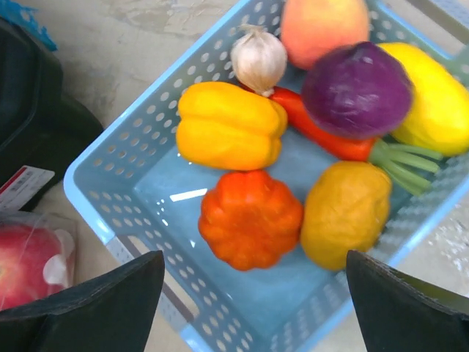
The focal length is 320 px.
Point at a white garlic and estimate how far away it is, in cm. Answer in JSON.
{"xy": [259, 58], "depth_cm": 24.2}
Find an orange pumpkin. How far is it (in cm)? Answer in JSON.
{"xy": [250, 218], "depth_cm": 23.9}
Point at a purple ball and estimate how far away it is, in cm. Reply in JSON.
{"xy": [357, 89], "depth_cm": 20.5}
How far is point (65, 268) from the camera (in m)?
0.263
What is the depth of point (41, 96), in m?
0.223
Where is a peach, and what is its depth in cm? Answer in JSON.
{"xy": [324, 22], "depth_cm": 23.9}
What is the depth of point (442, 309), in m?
0.076
